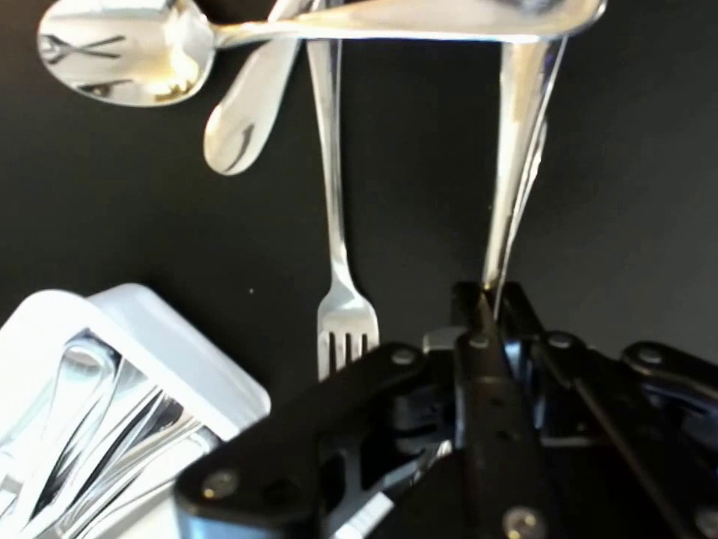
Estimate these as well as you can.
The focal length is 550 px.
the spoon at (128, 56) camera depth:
6.7 in
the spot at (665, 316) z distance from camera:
7.5 in
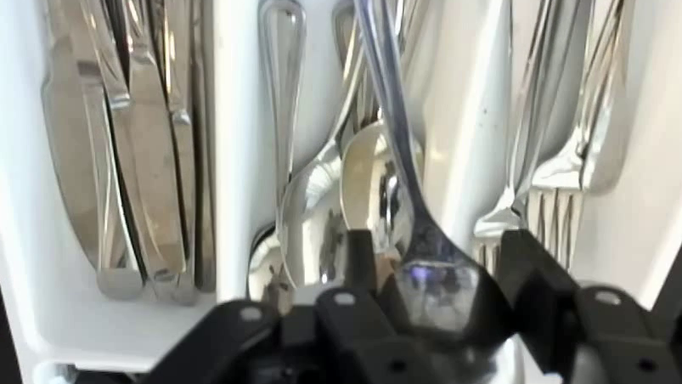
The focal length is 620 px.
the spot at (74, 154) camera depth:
11.0 in
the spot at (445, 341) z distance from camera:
6.3 in
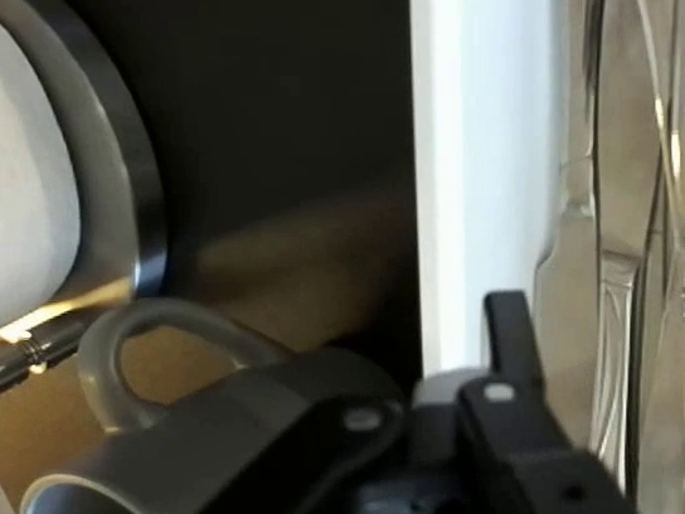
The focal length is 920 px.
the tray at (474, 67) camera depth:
8.6 in
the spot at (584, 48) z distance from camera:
8.7 in
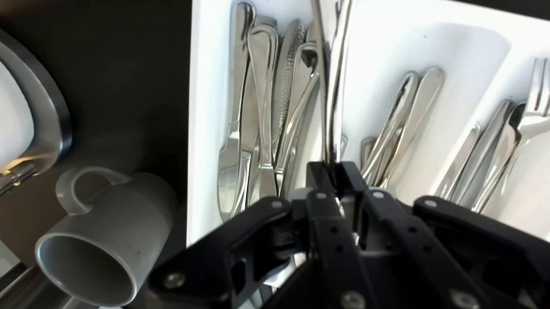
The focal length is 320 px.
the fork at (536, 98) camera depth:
8.6 in
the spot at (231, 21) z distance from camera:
9.2 in
